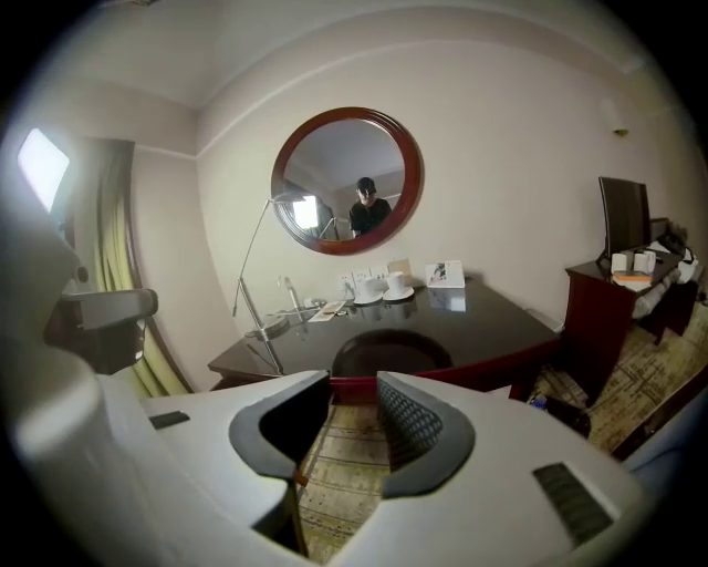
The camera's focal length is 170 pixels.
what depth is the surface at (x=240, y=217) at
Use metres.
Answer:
0.95
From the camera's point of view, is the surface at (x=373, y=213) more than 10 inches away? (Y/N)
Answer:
Y
